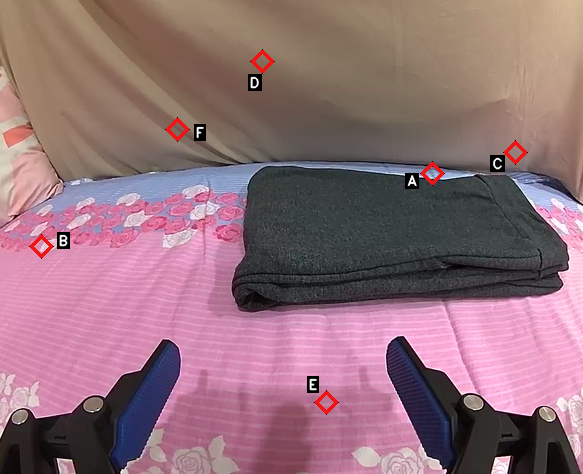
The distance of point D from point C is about 40.5 cm.
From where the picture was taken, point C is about 36.0 cm away.
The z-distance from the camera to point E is 13.9 cm.
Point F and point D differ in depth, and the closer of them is point D.
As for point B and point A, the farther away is point A.
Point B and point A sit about 54.3 cm from each other.
